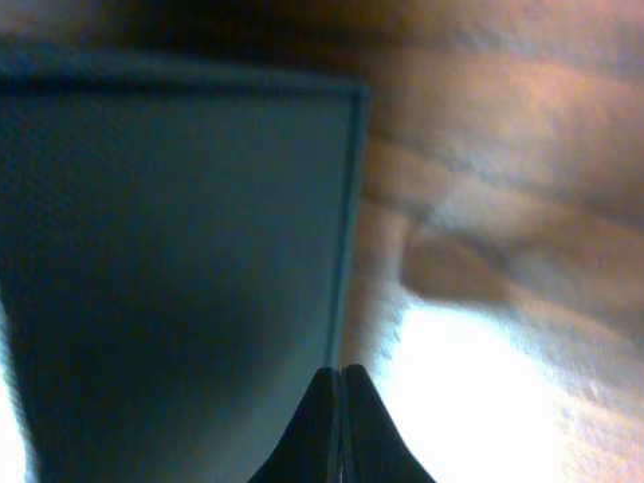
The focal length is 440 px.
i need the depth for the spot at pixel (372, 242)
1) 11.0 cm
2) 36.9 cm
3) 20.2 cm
1
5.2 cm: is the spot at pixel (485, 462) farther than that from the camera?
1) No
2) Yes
2
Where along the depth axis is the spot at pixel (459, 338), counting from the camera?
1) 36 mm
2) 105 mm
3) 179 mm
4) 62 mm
2
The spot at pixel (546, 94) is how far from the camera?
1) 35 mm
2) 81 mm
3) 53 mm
2
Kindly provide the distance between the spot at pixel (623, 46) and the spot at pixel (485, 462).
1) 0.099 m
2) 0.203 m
1
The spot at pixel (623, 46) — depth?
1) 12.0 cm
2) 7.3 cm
2
